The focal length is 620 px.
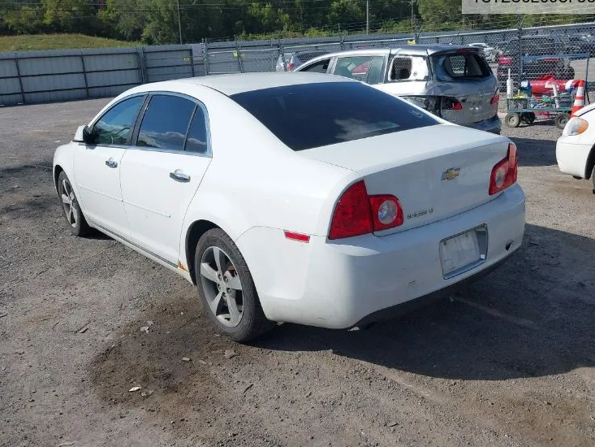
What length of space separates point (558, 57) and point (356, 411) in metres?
10.1

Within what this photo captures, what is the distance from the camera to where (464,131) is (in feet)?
13.1

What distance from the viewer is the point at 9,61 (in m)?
26.2

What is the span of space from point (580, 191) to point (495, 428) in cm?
483

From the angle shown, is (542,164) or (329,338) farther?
(542,164)

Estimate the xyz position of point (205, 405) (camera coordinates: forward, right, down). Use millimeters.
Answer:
(3268, -485, 964)

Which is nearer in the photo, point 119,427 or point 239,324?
point 119,427

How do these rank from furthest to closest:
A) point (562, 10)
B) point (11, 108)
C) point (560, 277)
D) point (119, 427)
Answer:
point (562, 10), point (11, 108), point (560, 277), point (119, 427)

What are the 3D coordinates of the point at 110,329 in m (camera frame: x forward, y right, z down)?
(4.24, -1.28, 0.72)

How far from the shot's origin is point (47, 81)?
27.0 metres

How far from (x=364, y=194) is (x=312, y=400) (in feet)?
3.67

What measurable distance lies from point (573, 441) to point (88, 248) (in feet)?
15.1

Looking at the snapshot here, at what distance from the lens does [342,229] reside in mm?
3113

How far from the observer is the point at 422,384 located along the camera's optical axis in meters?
3.32

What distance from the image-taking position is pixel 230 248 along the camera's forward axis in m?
3.64

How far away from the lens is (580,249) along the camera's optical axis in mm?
5108

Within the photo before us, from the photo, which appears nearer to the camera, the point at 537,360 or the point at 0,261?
the point at 537,360

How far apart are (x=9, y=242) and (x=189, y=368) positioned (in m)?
3.49

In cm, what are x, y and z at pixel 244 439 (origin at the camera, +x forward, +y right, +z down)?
(298, -25, 104)

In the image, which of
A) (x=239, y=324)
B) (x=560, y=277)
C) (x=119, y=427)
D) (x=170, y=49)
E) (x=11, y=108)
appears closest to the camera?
(x=119, y=427)

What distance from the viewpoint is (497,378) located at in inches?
131

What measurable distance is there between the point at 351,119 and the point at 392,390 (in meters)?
1.75

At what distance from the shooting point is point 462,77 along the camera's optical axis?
835 cm
